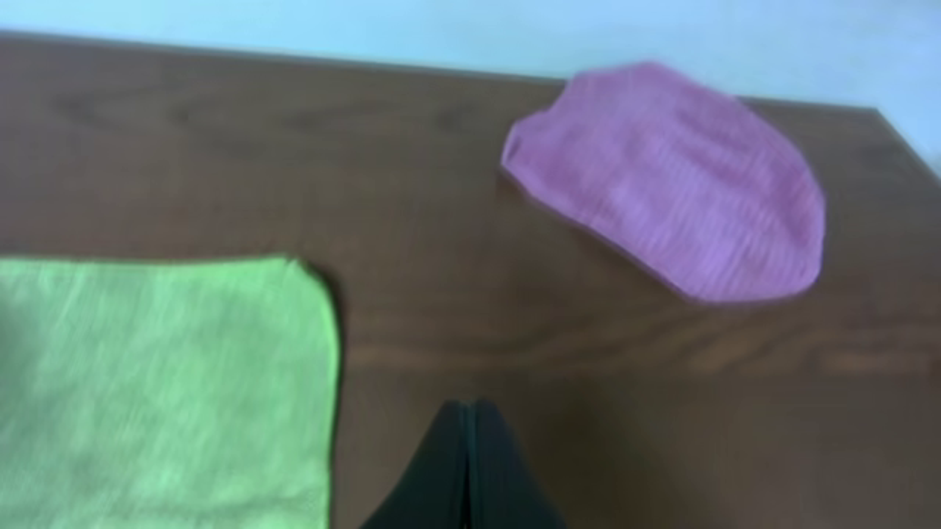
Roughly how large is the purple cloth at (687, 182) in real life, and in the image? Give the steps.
Real span ≈ 28.1 cm
Opposite edges: (557, 99), (819, 267)
Span in the image = √((819 − 557)² + (267 − 99)²) = 311 px
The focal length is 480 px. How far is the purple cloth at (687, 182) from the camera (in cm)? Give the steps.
Distance from the camera = focal length × real span / span in the image = 480 × 28.1 / 311 = 43.4 cm
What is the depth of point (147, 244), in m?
0.344
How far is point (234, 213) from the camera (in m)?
0.370
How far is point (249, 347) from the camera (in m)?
0.307
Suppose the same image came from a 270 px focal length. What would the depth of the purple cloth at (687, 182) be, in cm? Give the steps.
Distance from the camera = focal length × real span / span in the image = 270 × 28.1 / 311 = 24.4 cm
